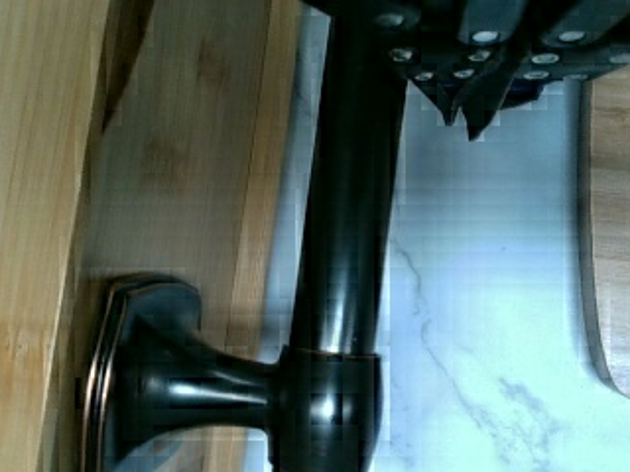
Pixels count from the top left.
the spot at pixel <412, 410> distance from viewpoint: 23 cm
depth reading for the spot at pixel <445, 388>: 23 cm
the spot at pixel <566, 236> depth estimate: 22 cm
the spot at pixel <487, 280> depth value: 23 cm
